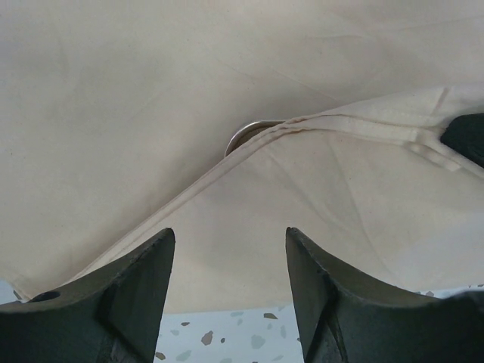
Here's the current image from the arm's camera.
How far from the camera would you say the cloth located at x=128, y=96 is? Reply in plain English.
It's roughly 0.226 metres from the lens.
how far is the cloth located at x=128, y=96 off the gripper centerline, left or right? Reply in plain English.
Best guess: 0.082 metres to the left.
